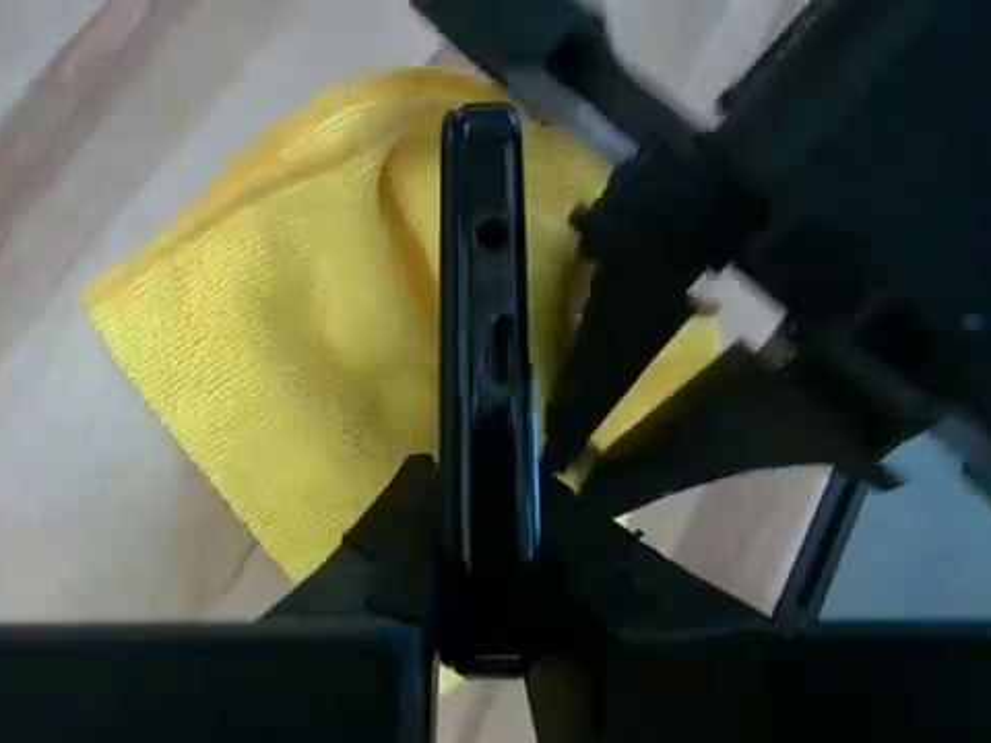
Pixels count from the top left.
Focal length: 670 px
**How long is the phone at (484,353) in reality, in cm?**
7.0 centimeters

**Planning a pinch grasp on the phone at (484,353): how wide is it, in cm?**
1.1 centimeters

